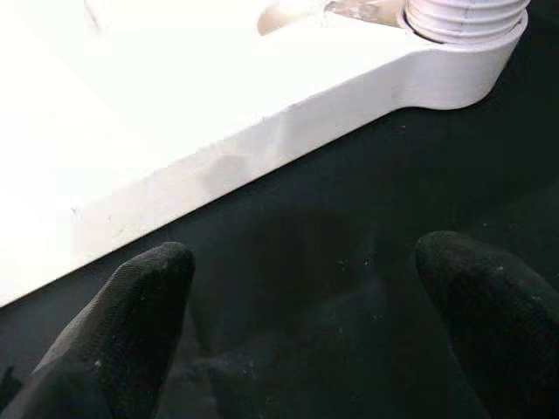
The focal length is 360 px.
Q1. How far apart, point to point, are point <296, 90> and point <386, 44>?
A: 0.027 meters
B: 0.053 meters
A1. B

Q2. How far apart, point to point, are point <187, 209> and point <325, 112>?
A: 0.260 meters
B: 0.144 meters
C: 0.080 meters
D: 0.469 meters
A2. C

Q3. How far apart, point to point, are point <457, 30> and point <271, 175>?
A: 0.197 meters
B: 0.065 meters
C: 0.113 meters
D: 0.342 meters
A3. C

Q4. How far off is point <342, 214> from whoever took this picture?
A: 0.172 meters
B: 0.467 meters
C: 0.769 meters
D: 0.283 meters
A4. A

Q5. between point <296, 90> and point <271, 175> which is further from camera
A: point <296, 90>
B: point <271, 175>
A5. B

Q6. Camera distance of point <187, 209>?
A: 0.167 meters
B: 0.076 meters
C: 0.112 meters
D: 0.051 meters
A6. A

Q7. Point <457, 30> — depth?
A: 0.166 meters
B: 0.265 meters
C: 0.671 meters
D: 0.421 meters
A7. A

